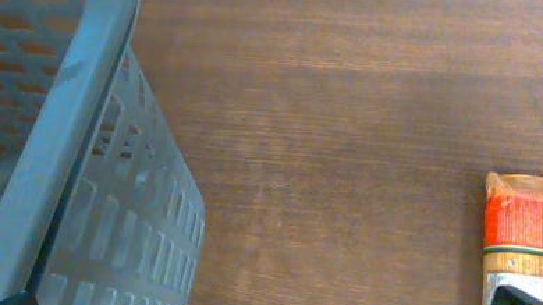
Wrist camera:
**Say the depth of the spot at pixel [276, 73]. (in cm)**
47.0 centimeters.

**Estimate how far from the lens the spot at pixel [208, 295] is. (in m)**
0.387 meters.

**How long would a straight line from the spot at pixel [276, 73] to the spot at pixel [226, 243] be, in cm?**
18.2 centimeters.

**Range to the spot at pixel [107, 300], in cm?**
20.6 centimeters.

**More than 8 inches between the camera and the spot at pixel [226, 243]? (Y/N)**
Y.

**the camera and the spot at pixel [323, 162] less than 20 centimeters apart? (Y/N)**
N.

